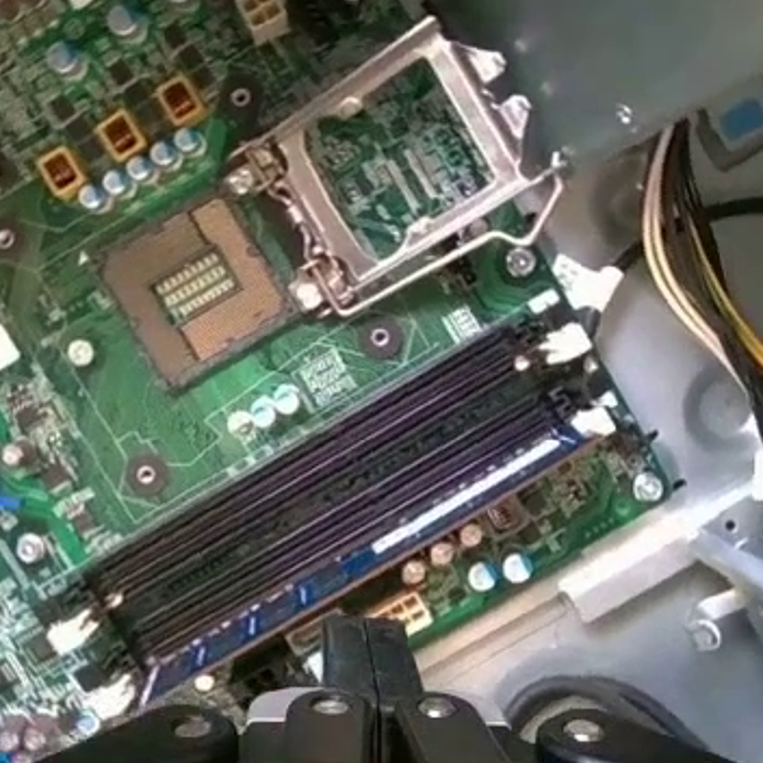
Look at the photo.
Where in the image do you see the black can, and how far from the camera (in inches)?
Black can not visible.
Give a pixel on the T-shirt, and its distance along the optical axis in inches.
Not visible.
Would the CPU socket make it through a 0.7 inches-wide passage? Reply YES or NO.
NO.
Give a pixel on the ram, and its distance along the optical axis in inches.
column 347, row 545, 9.1 inches
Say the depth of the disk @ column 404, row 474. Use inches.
Disk not found.
